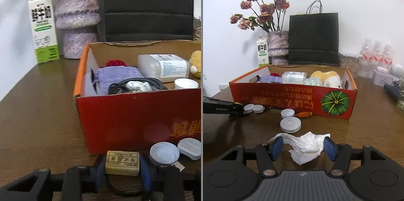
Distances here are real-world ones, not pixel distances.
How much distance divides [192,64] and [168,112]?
209mm

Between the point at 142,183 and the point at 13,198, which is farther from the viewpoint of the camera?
the point at 142,183

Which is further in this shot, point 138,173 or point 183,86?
point 183,86

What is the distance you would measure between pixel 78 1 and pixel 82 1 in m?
0.010

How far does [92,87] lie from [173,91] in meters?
0.111

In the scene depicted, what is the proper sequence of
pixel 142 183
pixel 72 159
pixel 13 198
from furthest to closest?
pixel 72 159
pixel 142 183
pixel 13 198

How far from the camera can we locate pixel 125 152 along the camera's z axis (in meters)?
0.162

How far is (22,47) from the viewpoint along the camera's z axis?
616 mm

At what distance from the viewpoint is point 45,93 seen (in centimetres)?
33.9

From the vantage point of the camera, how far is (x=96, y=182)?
0.095 meters

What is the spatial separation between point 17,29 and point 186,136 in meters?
0.654

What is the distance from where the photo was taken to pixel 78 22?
1.483 feet

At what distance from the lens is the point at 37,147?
20.6cm

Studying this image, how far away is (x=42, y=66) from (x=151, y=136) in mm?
428

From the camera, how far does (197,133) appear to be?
0.560 feet

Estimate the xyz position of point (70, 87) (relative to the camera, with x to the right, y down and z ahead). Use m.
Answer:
(-0.059, -0.027, 0.348)

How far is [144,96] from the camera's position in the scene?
14.4cm

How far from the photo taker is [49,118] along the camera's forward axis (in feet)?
0.846

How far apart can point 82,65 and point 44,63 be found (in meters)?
0.349

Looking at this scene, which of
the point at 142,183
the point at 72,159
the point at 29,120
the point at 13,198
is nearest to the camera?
the point at 13,198

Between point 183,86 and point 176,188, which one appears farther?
point 183,86

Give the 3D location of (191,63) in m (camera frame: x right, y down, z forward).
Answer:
(0.175, -0.075, 0.310)

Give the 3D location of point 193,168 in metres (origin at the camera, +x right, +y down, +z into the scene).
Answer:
(0.090, 0.066, 0.149)
